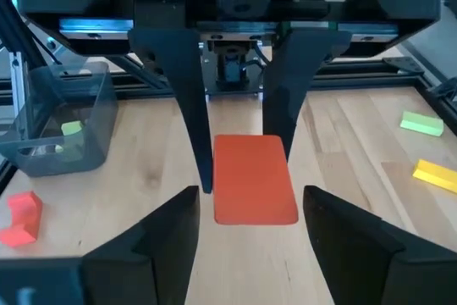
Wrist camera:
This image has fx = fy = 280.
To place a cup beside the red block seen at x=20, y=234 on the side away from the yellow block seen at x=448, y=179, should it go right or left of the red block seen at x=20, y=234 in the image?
Left

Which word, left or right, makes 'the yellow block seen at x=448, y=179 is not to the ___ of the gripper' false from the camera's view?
Right

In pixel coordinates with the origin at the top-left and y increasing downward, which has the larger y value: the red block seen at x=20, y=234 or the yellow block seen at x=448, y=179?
The red block

